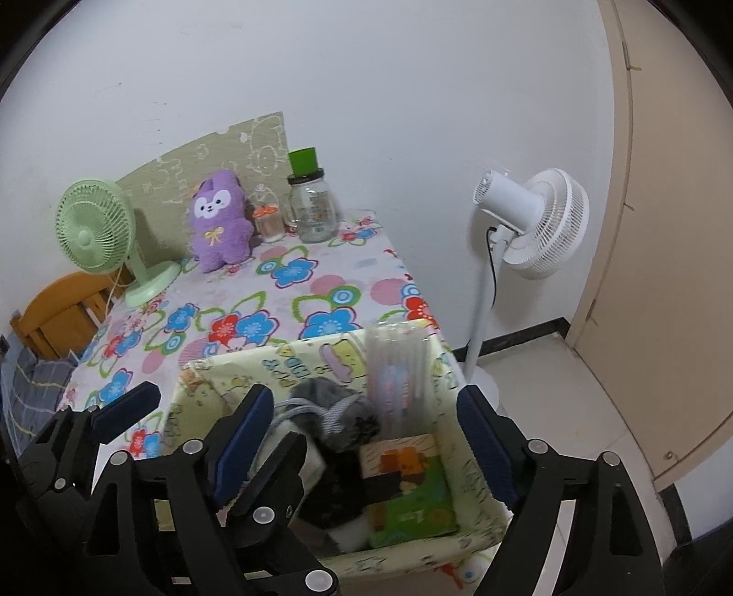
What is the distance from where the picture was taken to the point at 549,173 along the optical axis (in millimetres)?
501

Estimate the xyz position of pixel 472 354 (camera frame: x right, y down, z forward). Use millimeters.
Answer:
(356, 131, 880)

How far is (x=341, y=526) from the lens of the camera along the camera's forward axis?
0.146 m

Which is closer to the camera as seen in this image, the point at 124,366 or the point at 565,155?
the point at 124,366

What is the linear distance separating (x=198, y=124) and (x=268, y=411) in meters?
0.667

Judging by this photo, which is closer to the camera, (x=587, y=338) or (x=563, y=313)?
(x=587, y=338)

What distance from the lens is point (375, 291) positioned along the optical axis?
0.392m

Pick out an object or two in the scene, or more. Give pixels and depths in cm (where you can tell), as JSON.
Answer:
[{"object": "wooden chair", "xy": [58, 312]}, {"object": "purple plush toy", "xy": [219, 221], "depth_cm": 49.5}, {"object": "white pedestal fan", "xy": [532, 225], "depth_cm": 52.9}, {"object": "clear plastic pack", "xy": [395, 367]}, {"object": "yellow cartoon-print fabric box", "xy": [477, 500], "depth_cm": 10.9}]

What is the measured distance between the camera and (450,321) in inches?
37.24

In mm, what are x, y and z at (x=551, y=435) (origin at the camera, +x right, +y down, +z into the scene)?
(703, 453, 819)

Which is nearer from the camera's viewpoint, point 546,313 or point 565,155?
point 565,155

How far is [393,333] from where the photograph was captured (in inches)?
7.71

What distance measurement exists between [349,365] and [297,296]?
231mm

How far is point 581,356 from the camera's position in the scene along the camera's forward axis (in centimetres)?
101.9

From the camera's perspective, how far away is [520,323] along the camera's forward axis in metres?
1.050

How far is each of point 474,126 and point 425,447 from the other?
71.8 centimetres

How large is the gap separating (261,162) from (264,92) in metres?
0.169

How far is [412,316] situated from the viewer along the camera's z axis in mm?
345
